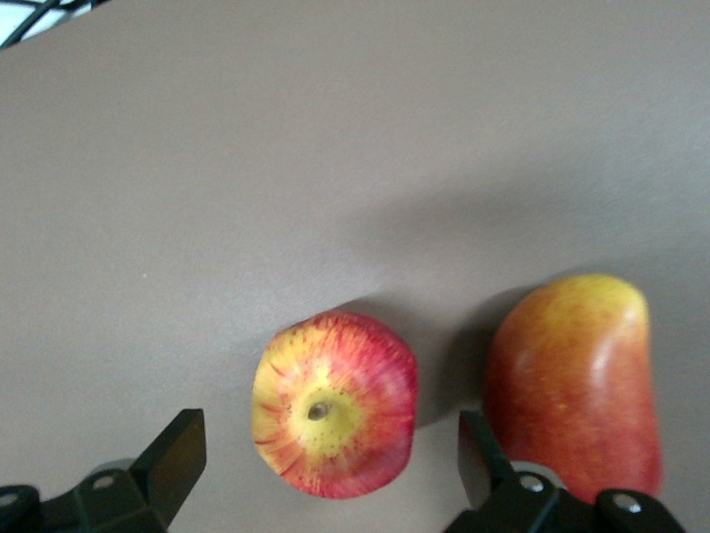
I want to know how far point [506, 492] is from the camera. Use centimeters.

About 10.2 cm.

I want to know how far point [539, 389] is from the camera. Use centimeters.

About 15.6 cm.

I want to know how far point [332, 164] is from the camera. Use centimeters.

About 21.7 cm.

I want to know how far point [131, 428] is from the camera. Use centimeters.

About 23.2 cm.

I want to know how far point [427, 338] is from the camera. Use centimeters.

About 21.1 cm.

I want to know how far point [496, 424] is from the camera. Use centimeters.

About 16.8 cm.

